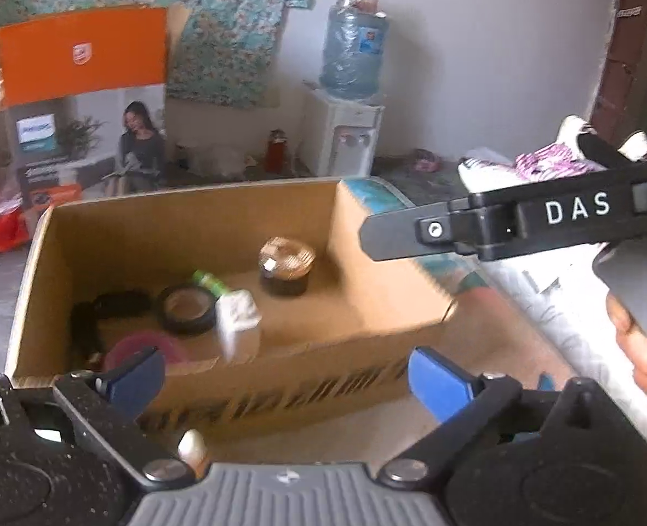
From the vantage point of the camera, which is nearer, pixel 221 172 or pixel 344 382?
pixel 344 382

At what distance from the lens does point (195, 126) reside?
1679 mm

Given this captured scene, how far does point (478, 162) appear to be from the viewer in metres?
0.771

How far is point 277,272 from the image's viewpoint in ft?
1.424

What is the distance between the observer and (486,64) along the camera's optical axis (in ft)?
6.525

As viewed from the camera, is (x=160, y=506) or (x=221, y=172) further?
(x=221, y=172)

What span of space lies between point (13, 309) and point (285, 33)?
59.29 inches

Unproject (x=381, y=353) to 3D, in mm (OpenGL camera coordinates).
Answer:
(43, -66, -293)

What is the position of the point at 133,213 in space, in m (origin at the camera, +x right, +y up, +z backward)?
(-0.191, 0.050, -0.380)

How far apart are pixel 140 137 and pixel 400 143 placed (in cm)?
147.5

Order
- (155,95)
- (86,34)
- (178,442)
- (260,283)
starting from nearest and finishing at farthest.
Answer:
(178,442)
(260,283)
(86,34)
(155,95)

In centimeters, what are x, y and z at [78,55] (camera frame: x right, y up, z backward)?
(-59.4, 51.6, -77.7)

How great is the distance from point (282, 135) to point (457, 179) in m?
0.999

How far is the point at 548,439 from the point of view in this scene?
6.5 centimetres

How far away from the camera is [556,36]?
6.589ft

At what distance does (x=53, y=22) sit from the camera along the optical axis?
68.8cm

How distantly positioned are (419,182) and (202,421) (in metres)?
1.896

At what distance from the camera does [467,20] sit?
1795mm

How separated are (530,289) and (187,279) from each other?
0.542m

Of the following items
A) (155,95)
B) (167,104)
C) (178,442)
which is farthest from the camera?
(167,104)

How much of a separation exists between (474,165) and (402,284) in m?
0.515

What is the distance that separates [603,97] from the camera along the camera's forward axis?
7.624 ft
